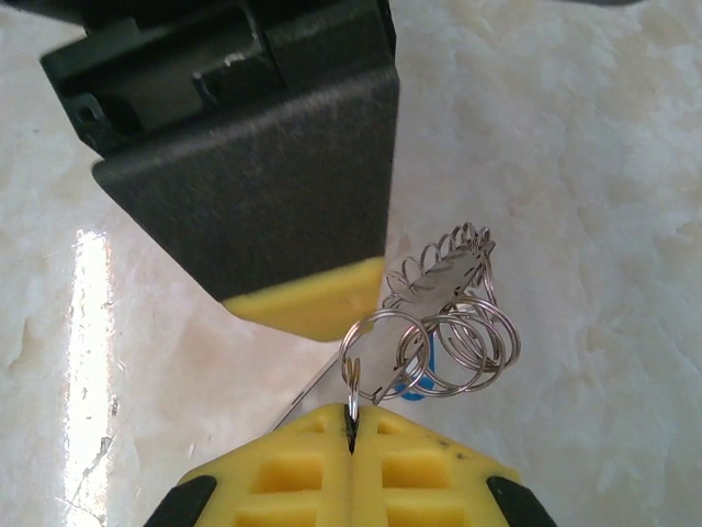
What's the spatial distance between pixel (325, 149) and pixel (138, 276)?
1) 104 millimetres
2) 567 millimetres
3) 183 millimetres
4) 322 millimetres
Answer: 3
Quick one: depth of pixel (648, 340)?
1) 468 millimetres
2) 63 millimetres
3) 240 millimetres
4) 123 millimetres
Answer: 3
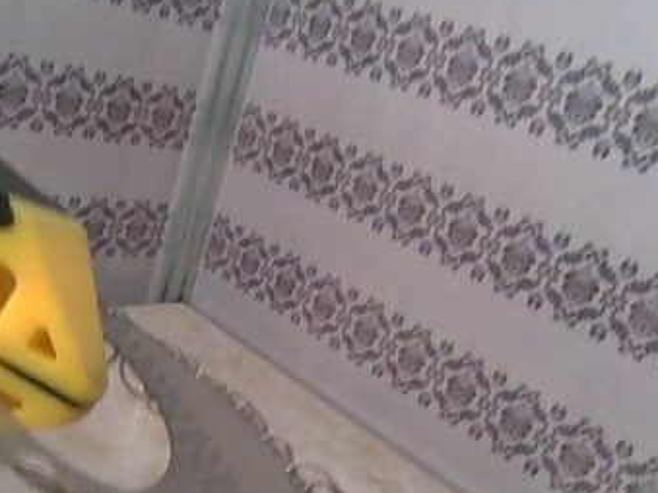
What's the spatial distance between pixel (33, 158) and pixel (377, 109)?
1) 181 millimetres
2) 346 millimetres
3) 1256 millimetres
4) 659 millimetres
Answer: 2
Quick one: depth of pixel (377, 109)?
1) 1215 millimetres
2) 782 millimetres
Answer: 2
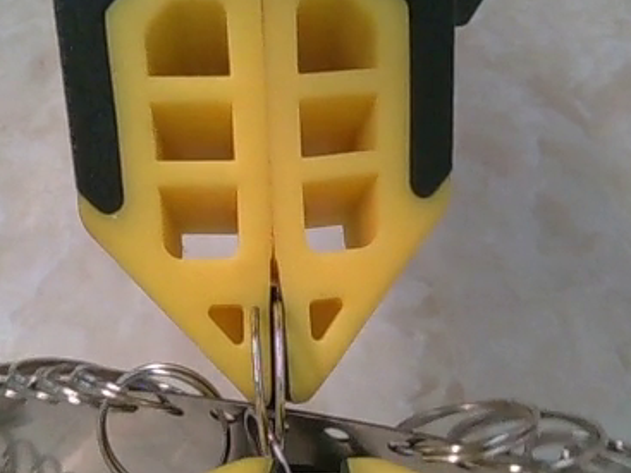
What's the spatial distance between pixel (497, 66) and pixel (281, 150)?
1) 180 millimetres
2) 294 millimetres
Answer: 2
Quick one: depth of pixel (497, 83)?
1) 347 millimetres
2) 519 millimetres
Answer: 1
